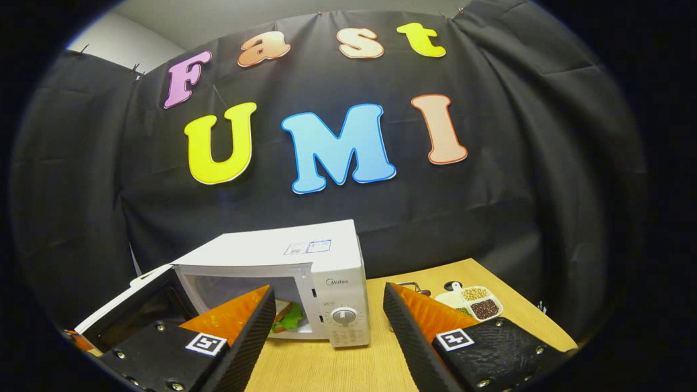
Operator: Please report the distance between the lens and the spot at (304, 78).
Robot: Its depth is about 67.5cm.
Operator: What distance is there between the spot at (425, 127) and the spot at (304, 78)?
Robot: Somewhere around 48.2cm.
Operator: Under 100cm from the camera, the spot at (314, 109)?
Robot: Yes.
Operator: If you measured straight from the spot at (314, 109) to the spot at (188, 82) with a ruler, what would you get?
Robot: Close to 64.2cm.
Operator: What's the depth of the spot at (188, 82) in this frame?
Robot: Maybe 64.0cm.
Operator: Let me know whether the spot at (385, 140) is farther from the camera than 100cm.
Robot: No.
Operator: What is the distance between the spot at (230, 318) and the spot at (385, 140), measured point to point?
Robot: Estimated: 69.7cm.
